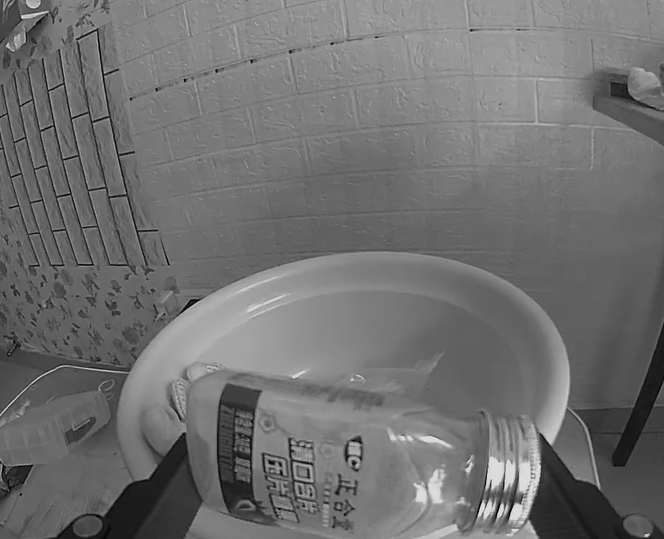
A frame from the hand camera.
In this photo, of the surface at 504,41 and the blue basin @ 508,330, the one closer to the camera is the blue basin @ 508,330.
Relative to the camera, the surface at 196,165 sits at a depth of 32.6 inches.
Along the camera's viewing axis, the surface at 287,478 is 3.3 inches out.
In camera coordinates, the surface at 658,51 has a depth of 18.5 inches.
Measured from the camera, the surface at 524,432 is 3.3 inches away.
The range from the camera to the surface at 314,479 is 3.3 inches.
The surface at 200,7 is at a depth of 26.3 inches.
